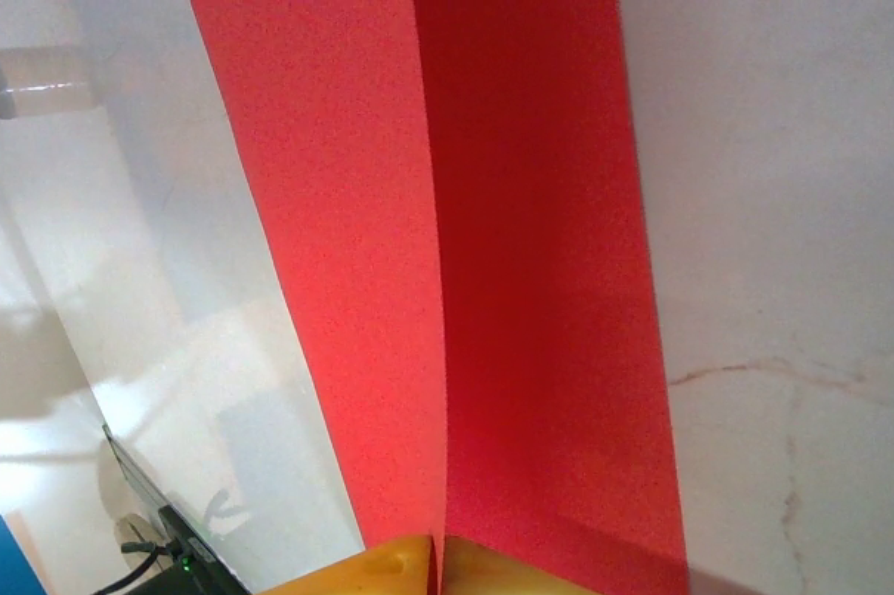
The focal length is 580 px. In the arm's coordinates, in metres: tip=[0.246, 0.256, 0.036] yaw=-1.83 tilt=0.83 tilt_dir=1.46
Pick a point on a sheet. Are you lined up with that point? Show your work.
Sheet: at (399, 266)
Spot straight below the gripper: (504, 506)
Offset right in the picture ≈ -0.036 m
Offset up in the picture ≈ 0.033 m
Picture right, in the arm's axes = (cos(yaw), sin(yaw)) = (cos(-1.83), sin(-1.83)) = (-0.256, -0.967)
Picture up, in the arm's axes = (-sin(yaw), cos(yaw)) = (0.967, -0.256)
Move = offset right × picture right + offset up × picture up = -0.036 × (-0.256, -0.967) + 0.033 × (0.967, -0.256) = (0.041, 0.026) m
Target = tip + move = (0.246, 0.256) + (0.041, 0.026) = (0.287, 0.282) m
Length of the move = √(0.041² + 0.026²) = 0.049 m
Lined up (within 0.02 m)? 0.049 ≥ 0.02, so no
